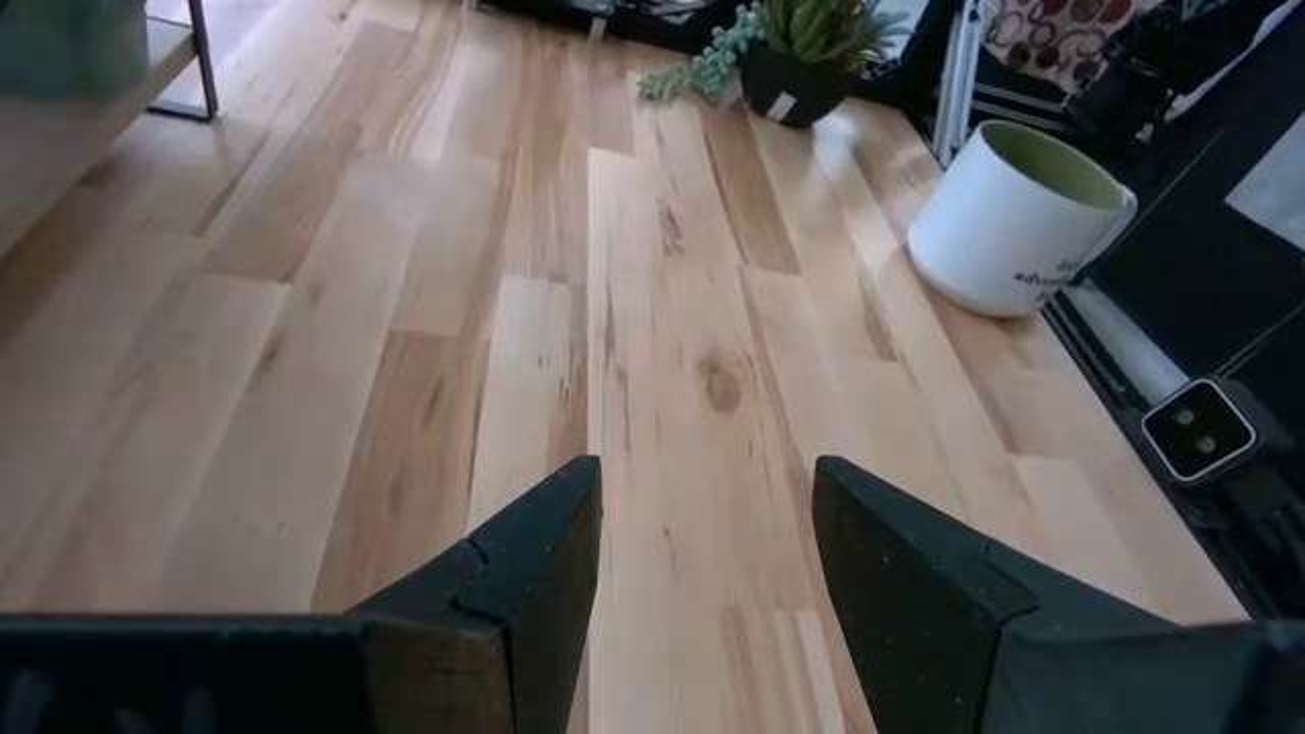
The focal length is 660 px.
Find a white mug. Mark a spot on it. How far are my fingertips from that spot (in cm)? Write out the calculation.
Where the fingertips would meet: pixel (718, 488), depth ≈ 11.0 cm
White mug: pixel (1026, 213), depth ≈ 37.2 cm
Ahead = object depth − fingertip depth = 37.2 − 11.0 = 26.2 cm
Right of the fingertips ≈ 20.0 cm
Down from the fingertips ≈ -11.0 cm
Straight-line distance = √(ahead² + right² + down²) = √(26.2² + 20.0² + (-11.0)²) = 34.7 cm
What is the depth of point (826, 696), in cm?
22.7
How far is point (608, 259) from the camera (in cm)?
36.2
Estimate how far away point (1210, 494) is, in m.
0.339
